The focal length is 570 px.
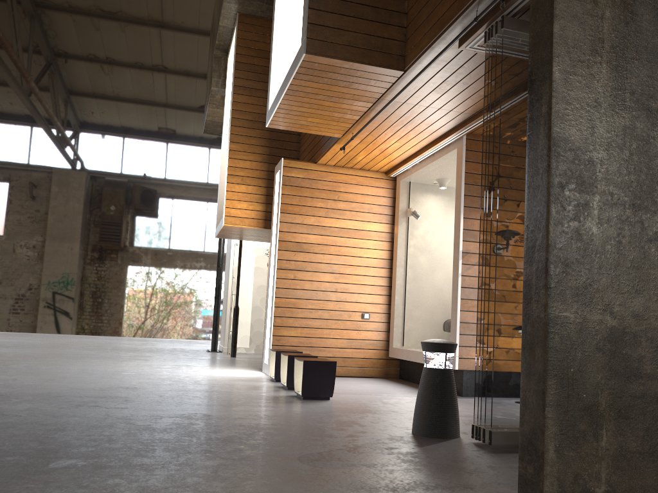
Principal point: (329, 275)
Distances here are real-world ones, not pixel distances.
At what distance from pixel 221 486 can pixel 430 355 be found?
2.01 metres

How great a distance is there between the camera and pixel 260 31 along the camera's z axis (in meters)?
9.39

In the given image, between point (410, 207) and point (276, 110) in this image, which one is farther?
point (410, 207)

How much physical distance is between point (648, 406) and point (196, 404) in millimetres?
3748

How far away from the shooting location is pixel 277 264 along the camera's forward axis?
315 inches

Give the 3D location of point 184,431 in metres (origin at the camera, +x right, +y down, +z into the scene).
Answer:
(-0.97, 1.05, 3.81)

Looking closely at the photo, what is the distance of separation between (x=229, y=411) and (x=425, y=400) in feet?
5.41

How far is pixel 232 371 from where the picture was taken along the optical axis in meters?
8.11

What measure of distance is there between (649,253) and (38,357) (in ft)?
28.8

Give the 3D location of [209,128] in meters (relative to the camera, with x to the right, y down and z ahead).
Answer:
(-2.74, -3.37, 13.06)

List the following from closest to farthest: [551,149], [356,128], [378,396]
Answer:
1. [551,149]
2. [378,396]
3. [356,128]

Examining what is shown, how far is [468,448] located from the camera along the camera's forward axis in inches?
147

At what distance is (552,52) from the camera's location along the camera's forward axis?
6.88 ft

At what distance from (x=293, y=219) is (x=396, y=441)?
4792mm

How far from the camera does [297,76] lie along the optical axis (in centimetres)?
535

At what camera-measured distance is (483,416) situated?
12.8ft

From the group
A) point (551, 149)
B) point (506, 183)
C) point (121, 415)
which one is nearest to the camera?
point (551, 149)

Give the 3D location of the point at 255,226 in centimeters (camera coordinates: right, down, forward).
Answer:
(-118, -78, 915)

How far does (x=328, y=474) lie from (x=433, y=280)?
5821 mm

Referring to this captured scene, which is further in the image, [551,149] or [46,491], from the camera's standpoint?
[46,491]

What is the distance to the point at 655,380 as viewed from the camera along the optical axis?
212 cm

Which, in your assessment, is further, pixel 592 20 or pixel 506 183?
pixel 506 183

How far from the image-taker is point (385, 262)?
8449mm
